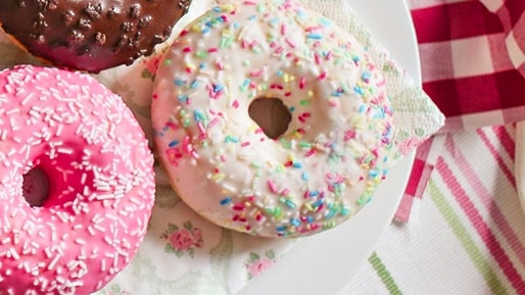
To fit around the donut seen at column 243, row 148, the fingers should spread 4 inches.
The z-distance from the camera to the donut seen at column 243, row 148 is 19 inches.
